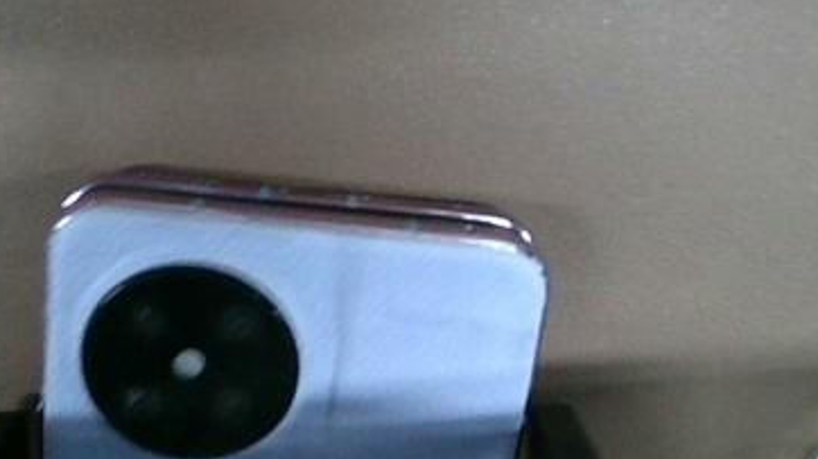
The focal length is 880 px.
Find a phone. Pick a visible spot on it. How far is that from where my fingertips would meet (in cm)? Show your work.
Where the fingertips would meet: at (280, 426), depth ≈ 16.4 cm
Phone: at (290, 369), depth ≈ 13.3 cm
Ahead = object depth - fingertip depth = 13.3 - 16.4 = -3.1 cm
Right of the fingertips ≈ 0.4 cm
Down from the fingertips ≈ -2.0 cm
Total distance = √(ahead² + right² + down²) = √((-3.1)² + 0.4² + (-2.0)²) = 3.7 cm
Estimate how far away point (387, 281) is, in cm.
13.1
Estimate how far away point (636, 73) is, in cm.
14.1
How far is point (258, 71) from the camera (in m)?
0.139
